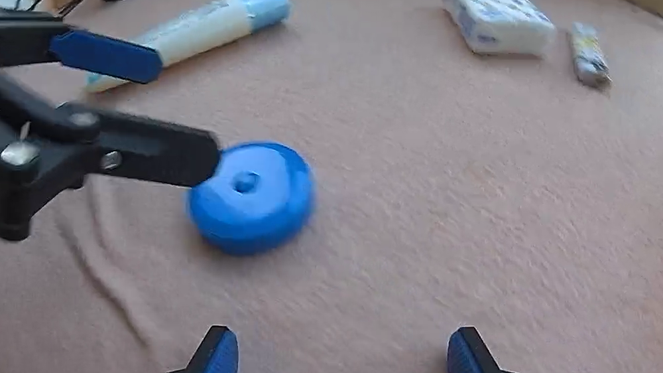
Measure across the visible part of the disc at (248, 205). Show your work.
Physical span ≈ 4.9 cm
Edges: (214, 246), (295, 150)
Span in the image = √((295 − 214)² + (246 − 150)²) = 126 px
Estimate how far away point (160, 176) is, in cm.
11.1
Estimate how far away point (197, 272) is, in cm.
14.6
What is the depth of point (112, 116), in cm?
9.5
